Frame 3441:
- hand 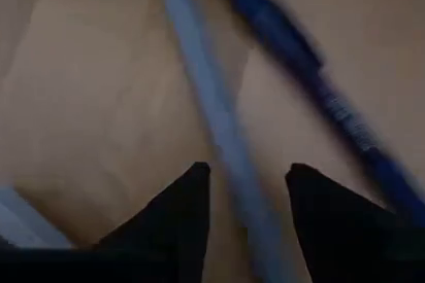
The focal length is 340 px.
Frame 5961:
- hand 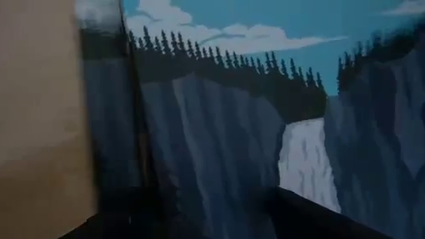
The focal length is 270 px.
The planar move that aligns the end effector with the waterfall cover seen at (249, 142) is 1.8 cm right and 2.0 cm up.
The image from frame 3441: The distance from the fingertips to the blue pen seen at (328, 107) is 3.9 cm.
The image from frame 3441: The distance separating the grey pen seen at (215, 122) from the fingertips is 2.2 cm.
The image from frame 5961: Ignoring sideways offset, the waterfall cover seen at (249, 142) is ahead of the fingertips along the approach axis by 1.3 cm.
